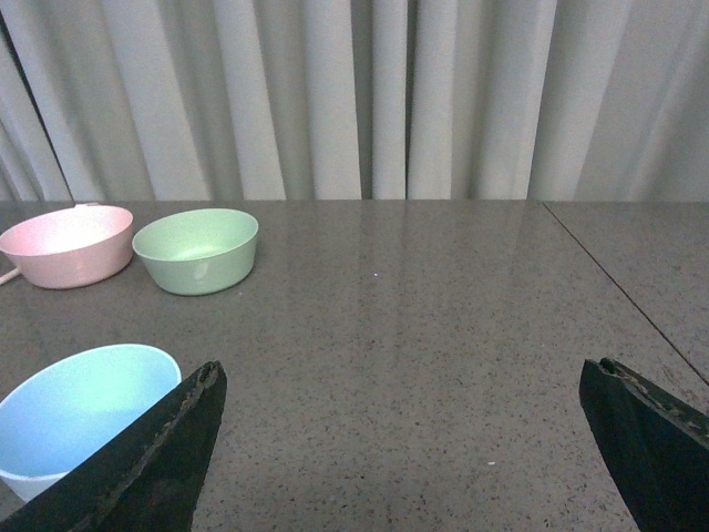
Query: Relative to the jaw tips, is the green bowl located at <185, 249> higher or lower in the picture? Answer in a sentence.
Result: In the picture, the green bowl located at <185, 249> appears higher than the jaw tips.
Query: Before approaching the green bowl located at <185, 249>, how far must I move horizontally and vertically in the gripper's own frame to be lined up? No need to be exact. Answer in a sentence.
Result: To line the gripper up with the green bowl located at <185, 249> in its own frame, it should move 8 in left and 6 in down.
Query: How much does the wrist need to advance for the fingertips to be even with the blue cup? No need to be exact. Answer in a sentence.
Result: Along where the gripper points, the separation between its tips and the blue cup is 3 in.
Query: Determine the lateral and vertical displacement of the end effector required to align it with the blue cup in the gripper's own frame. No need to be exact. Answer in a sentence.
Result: In the wrist camera view, aligning the jaws with the blue cup takes a move of 6 in left and 4 in down.
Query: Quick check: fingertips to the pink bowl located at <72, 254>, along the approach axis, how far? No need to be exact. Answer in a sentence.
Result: The forward offset of the pink bowl located at <72, 254> from the gripper's fingertips along the gripper's axis is 11 in.
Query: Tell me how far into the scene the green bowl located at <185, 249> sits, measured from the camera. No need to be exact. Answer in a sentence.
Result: From the viewpoint of this photo, the green bowl located at <185, 249> is 19 in away.
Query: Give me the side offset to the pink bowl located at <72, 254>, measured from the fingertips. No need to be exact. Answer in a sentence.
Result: The arm's lateral step to align the jaws with the pink bowl located at <72, 254> is 11 in left.
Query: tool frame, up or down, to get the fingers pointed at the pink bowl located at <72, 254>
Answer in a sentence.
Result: For pointing at the pink bowl located at <72, 254>, the required vertical shift in the gripper frame is down.
